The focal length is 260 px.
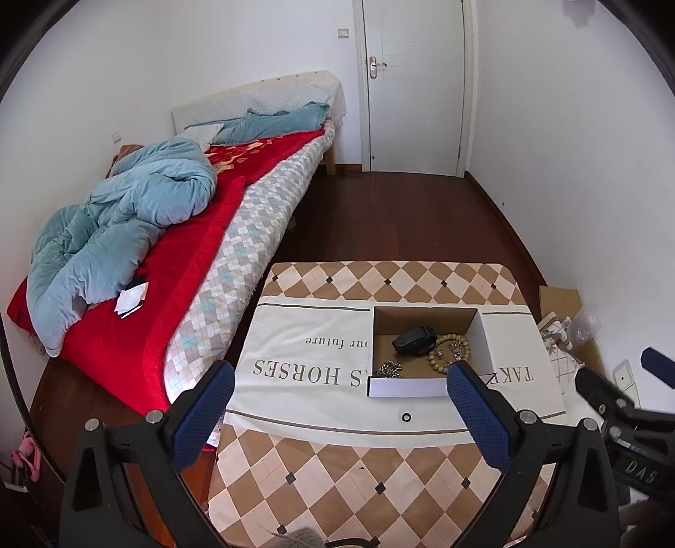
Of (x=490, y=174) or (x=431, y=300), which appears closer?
(x=431, y=300)

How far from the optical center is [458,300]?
480mm

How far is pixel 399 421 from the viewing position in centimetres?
32.8

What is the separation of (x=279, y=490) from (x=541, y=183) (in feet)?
4.996

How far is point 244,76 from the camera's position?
5.006 ft

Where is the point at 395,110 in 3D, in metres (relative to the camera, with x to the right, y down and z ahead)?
(0.455, -1.419, 1.707)

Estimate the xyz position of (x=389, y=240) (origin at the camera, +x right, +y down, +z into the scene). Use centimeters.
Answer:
(27.3, -25.2, 139.2)

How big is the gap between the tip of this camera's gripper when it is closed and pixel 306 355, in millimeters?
304

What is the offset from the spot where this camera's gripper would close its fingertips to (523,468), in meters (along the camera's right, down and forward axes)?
(0.048, 0.013, -0.089)

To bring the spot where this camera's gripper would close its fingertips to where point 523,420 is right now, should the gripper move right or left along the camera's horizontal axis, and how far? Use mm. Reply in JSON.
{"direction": "right", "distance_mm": 60}

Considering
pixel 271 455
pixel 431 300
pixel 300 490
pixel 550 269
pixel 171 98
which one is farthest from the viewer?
pixel 171 98

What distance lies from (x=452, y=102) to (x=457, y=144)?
0.388 metres

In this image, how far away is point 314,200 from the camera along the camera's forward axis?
5.886ft

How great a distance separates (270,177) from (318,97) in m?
1.229

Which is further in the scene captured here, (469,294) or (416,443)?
(469,294)

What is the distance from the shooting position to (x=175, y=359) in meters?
0.391

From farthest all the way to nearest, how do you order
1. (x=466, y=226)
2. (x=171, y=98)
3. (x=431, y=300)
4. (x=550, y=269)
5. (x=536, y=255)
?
1. (x=171, y=98)
2. (x=466, y=226)
3. (x=536, y=255)
4. (x=550, y=269)
5. (x=431, y=300)

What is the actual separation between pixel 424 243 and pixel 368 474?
1270 millimetres

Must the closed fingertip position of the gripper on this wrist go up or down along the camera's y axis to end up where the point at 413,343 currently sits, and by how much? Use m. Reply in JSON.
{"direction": "down", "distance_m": 0.051}

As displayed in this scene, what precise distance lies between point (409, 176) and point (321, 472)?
2230 mm

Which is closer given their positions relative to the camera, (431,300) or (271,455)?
(271,455)

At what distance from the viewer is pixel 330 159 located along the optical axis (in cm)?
204.0

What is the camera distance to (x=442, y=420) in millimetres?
320

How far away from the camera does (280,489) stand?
0.862 ft

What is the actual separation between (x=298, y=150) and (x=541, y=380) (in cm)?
135.5

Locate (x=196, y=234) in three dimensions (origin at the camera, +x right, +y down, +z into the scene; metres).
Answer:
(-0.391, -0.142, 0.625)

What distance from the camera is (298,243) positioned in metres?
1.432
